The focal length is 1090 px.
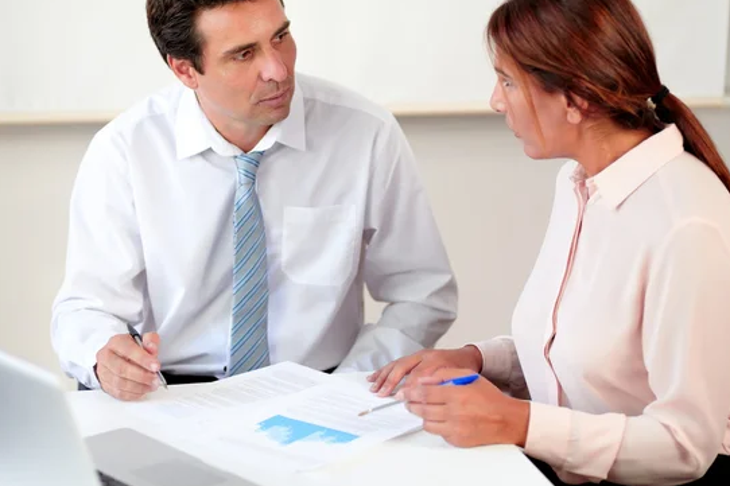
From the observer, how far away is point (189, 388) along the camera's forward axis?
5.42 ft

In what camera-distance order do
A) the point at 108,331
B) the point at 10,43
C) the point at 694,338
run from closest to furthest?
the point at 694,338 → the point at 108,331 → the point at 10,43

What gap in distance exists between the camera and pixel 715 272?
4.45ft

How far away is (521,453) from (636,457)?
144 millimetres

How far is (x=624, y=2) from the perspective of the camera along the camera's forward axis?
4.82 ft

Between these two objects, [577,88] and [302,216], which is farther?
[302,216]

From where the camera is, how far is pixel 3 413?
1.09 m

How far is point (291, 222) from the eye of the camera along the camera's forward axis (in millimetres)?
2107

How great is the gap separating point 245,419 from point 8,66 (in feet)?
5.55

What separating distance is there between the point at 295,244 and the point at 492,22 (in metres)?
0.71

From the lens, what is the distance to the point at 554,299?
1580 mm

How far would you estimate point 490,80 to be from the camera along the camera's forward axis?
2.90 meters

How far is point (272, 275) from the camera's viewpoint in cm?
212

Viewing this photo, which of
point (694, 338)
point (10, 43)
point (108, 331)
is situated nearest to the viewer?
point (694, 338)

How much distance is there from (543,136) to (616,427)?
1.44 feet

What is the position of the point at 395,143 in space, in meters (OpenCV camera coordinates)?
(0.06, -0.20, 2.17)

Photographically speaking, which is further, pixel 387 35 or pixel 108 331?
pixel 387 35

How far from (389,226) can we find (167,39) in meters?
0.57

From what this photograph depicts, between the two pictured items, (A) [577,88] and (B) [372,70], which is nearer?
(A) [577,88]

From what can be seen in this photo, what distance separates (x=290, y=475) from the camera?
1316mm

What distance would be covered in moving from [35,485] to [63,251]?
1964 millimetres

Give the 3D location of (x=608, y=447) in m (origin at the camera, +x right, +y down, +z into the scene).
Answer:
(0.31, 0.26, 1.37)

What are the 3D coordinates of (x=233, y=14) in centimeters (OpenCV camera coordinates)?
(-24, -42, 200)
